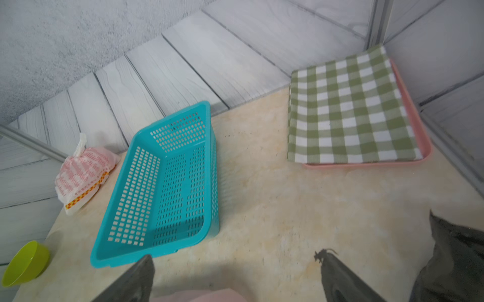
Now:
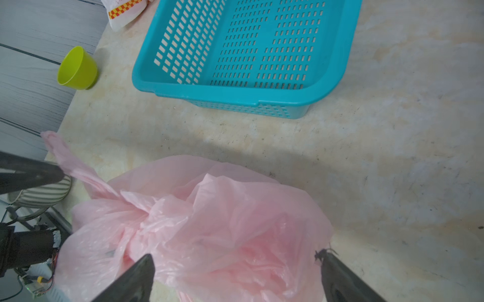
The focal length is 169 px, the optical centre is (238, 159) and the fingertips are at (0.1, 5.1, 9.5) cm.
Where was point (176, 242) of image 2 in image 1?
out of view
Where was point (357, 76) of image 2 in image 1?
[239, 198]
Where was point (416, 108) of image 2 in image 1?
[270, 206]
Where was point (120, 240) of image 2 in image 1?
out of view
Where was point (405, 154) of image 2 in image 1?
[274, 234]
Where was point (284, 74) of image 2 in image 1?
[201, 209]
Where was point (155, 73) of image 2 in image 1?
[109, 248]
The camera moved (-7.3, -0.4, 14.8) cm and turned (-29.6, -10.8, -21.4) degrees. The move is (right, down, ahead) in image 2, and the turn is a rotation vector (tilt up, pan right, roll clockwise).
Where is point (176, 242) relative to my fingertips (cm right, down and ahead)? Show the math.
Same point in image 1: out of view, so can't triangulate
Estimated depth ≈ 11.8 cm
Right of the camera ≈ -4.4 cm
Down from the camera ≈ 5.4 cm
Offset = (right, down, depth) − fingertips = (-4.4, 5.4, 11.8) − (0.1, 5.1, 9.5) = (-4.5, 0.3, 2.3) cm
Is that point where the fingertips would close? no
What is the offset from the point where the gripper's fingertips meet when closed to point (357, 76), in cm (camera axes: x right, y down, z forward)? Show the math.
Same point in image 1: (239, 198)
Lens distortion: small
Corrected for the turn = (239, 198) rotated by (29.6, 10.8, 21.4) degrees = (273, 114)
Shift in x = 273 − 357 = -84 px
Pixels from centre = 273 − 238 = 35 px
Depth = (focal length × move right − pixels from centre × move ahead) / shift = (169 × (-7.3) − 35 × 14.8) / (-84) = (-1233.7 − 518) / (-84) = -1751.7 / (-84) = 20.9 cm
Right of the camera ≈ 14.7 cm
Down from the camera ≈ -9.5 cm
Offset = (right, down, depth) − fingertips = (14.7, -9.5, 20.9) − (0.1, 5.1, 9.5) = (14.6, -14.6, 11.4) cm
Is that point where the fingertips would close? no
